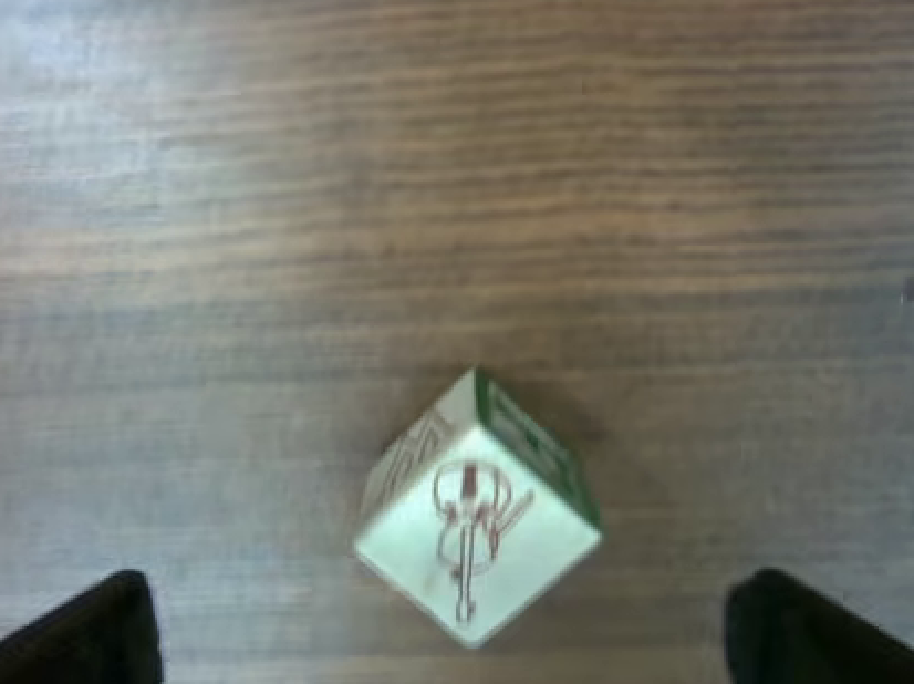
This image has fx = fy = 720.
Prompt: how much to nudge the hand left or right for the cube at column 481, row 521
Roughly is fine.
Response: right by 5 mm

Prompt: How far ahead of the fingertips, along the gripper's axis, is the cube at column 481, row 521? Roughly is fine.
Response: 20 mm

